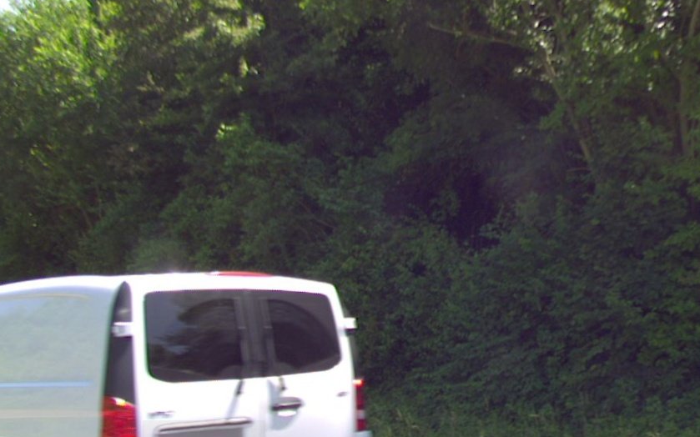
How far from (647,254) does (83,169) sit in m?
16.6

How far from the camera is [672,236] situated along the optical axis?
35.3ft

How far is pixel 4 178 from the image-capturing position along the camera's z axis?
84.6 feet

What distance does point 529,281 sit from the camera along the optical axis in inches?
472

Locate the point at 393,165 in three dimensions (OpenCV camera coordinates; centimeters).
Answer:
(85, -93, 1577)

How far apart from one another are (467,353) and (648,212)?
7842 mm

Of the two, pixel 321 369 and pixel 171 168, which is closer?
pixel 321 369

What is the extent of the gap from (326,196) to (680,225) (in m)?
7.08

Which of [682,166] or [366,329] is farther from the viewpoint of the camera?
[682,166]

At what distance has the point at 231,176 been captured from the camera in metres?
19.5

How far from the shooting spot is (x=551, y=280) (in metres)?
11.7

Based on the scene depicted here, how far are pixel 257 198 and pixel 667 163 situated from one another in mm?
9416

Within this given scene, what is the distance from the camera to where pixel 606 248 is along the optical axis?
430 inches

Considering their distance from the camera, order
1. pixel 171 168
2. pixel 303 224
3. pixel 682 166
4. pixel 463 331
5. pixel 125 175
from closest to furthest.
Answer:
pixel 463 331
pixel 682 166
pixel 303 224
pixel 125 175
pixel 171 168

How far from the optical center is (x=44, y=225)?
26383 millimetres

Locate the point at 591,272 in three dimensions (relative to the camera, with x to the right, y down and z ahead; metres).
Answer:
(3.38, 0.71, 11.28)

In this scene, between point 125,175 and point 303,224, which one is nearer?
point 303,224

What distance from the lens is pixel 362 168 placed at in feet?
64.5

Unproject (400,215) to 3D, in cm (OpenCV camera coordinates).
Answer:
(103, -5, 1657)

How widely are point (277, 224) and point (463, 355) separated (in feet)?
41.7

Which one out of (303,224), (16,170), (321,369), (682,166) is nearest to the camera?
(321,369)

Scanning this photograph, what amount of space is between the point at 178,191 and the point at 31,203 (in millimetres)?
4211

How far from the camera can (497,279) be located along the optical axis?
1260cm
